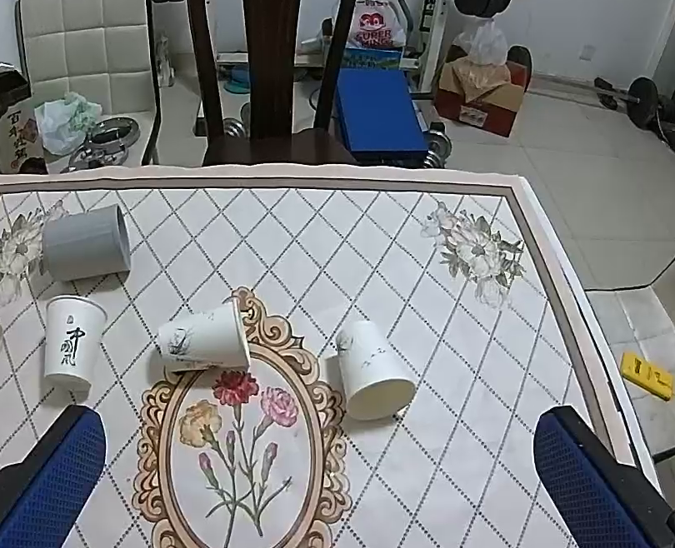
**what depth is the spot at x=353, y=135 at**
169 cm

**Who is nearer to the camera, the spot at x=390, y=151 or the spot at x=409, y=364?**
The spot at x=409, y=364

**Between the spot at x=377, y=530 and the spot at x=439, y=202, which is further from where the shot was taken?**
The spot at x=439, y=202

